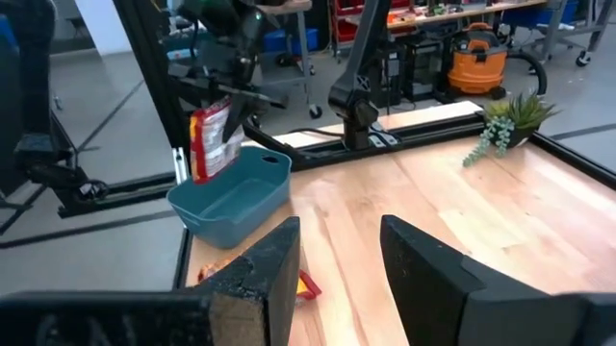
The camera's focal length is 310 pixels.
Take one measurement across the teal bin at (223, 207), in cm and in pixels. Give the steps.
True size ≈ 20.8 cm
Edge pixels: (187, 227), (290, 165)
Size in pixels = √((290 - 187)² + (227 - 165)²) = 120 px
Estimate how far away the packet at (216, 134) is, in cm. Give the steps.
True size ≈ 10.1 cm
Edge pixels: (216, 103), (218, 173)
Size in pixels = √((218 - 216)² + (173 - 103)²) = 70 px
Distance = focal length · true size / size in pixels = 310 · 10.1 / 70 = 44.7 cm
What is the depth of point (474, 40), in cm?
272.4
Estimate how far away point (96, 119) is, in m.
3.46
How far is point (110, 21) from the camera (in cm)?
489.7
